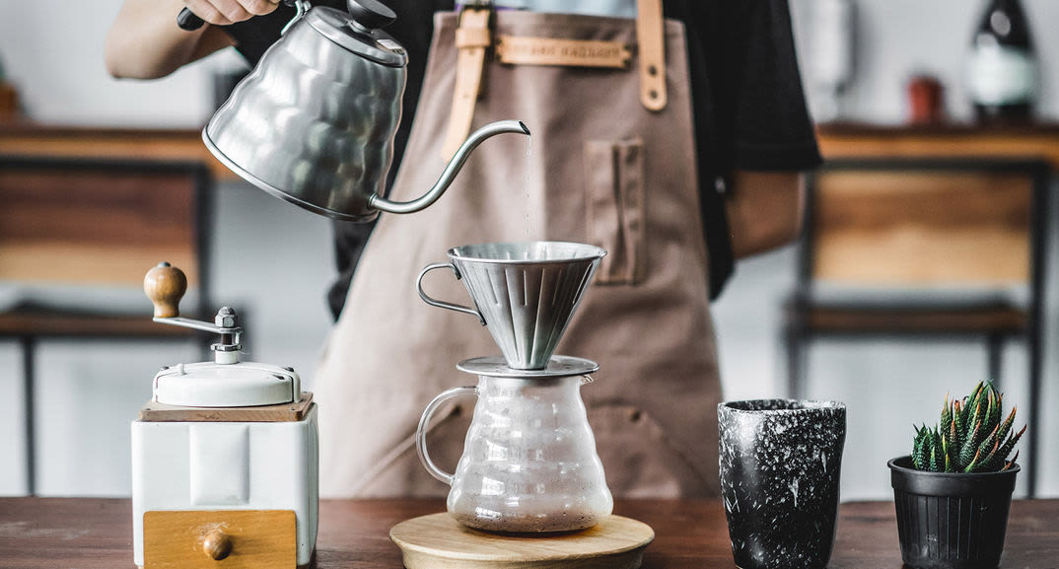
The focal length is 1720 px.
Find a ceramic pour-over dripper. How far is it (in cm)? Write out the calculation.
Position in the image: (523, 293)
Endpoints: (416, 286), (584, 295)
Span in pixels = √((584 − 416)² + (295 − 286)²) = 168 px
Real span ≈ 12.8 cm
Distance from the camera = focal length × real span ÷ span in pixels = 1720 × 12.8 ÷ 168 = 131.0 cm
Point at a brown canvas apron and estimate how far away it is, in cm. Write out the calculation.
Position in the image: (539, 198)
Endpoints: (433, 495), (667, 25)
Span in pixels = √((667 − 433)² + (495 − 25)²) = 525 px
Real span ≈ 53.3 cm
Distance from the camera = focal length × real span ÷ span in pixels = 1720 × 53.3 ÷ 525 = 174.6 cm
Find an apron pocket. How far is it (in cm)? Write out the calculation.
Position in the image: (616, 208)
Endpoints: (611, 141), (621, 284)
Span in pixels = √((621 − 611)² + (284 − 141)²) = 143 px
Real span ≈ 14.5 cm
Distance from the camera = focal length × real span ÷ span in pixels = 1720 × 14.5 ÷ 143 = 174.4 cm
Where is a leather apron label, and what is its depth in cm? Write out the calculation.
Position in the image: (561, 52)
Endpoints: (497, 48), (631, 55)
Span in pixels = √((631 − 497)² + (55 − 48)²) = 134 px
Real span ≈ 13.6 cm
Distance from the camera = focal length × real span ÷ span in pixels = 1720 × 13.6 ÷ 134 = 174.6 cm
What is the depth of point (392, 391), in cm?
173.0
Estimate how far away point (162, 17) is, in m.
1.666
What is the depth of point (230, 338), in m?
1.350
